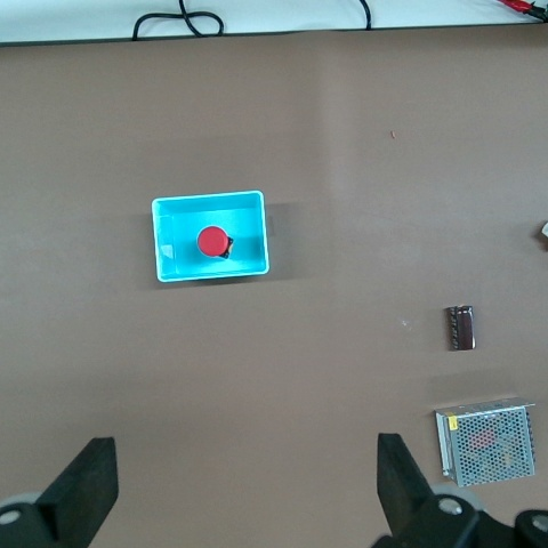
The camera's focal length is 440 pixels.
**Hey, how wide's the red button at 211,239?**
0.039 m

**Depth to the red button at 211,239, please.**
0.561 m

